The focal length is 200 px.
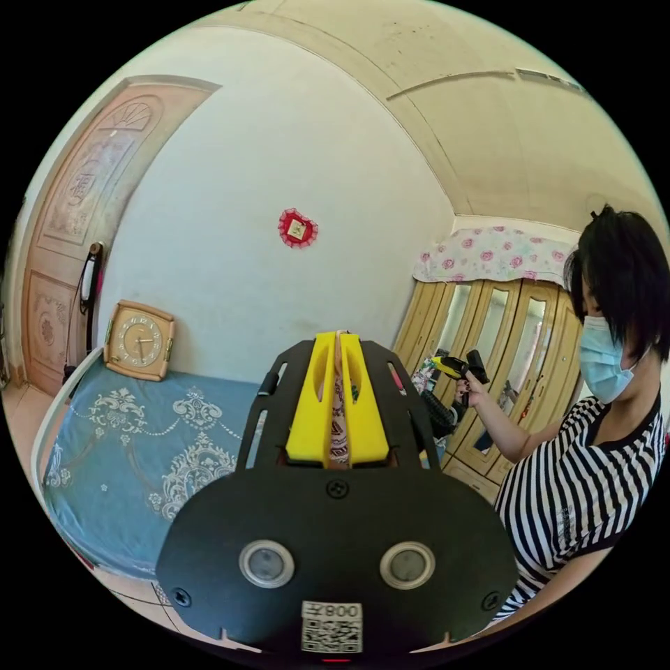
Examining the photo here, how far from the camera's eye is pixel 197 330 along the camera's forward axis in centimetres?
98.3

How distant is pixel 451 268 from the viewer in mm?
1768

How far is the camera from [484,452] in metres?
1.290

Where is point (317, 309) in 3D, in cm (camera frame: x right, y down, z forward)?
(-14.9, -22.3, 144.2)

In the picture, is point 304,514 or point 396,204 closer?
point 304,514

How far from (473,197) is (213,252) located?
119.60 inches

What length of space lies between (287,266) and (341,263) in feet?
1.449

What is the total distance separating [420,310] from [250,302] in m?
1.652

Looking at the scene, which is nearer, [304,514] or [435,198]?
[304,514]

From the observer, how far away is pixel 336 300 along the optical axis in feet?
4.963

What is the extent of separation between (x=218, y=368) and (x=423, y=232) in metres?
2.391

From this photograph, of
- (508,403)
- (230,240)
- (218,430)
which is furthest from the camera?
(508,403)

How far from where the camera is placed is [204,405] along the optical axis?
77.1 centimetres

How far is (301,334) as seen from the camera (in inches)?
56.16

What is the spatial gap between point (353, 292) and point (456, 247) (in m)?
1.325

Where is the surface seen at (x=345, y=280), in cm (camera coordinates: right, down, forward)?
(5.7, -46.2, 150.6)

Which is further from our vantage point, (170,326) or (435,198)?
(435,198)

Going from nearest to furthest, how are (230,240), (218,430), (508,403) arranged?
(218,430) → (230,240) → (508,403)

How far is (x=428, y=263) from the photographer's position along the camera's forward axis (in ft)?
6.471

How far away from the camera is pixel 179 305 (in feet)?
2.887

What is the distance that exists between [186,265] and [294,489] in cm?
122.5

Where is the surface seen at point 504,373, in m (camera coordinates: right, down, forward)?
(1.423, 0.290, 1.294)

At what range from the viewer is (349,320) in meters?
1.652
